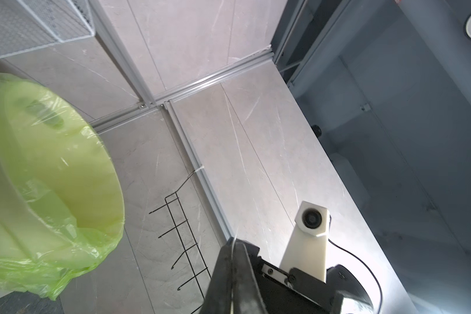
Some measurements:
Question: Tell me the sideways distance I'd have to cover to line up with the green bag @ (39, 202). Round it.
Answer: left 8 in

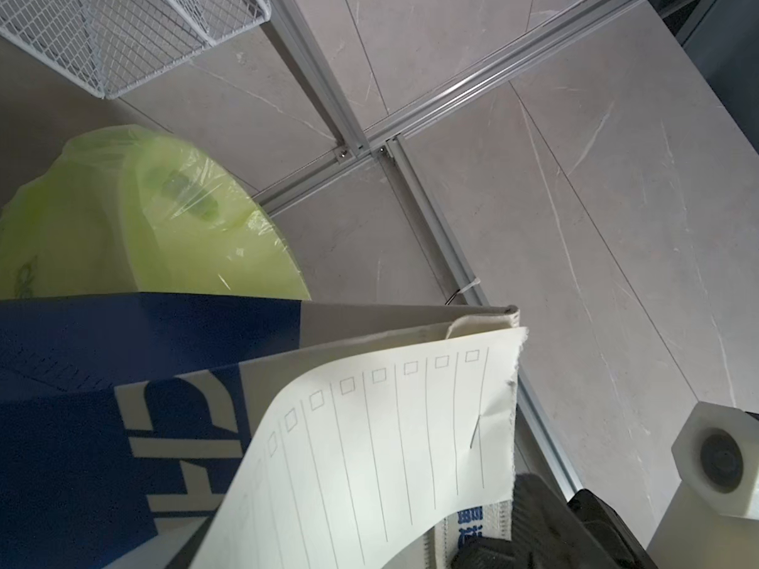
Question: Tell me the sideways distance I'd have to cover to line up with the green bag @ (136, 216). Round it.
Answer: left 5 in

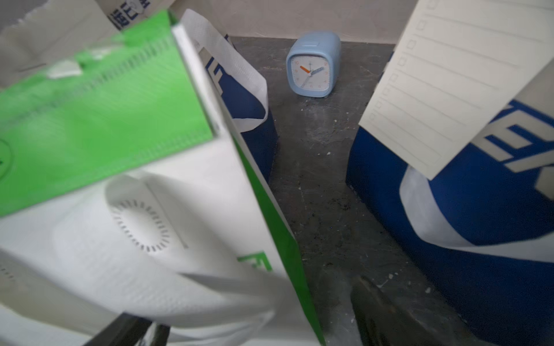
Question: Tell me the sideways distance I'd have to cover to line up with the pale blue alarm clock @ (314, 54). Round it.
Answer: right 3 in

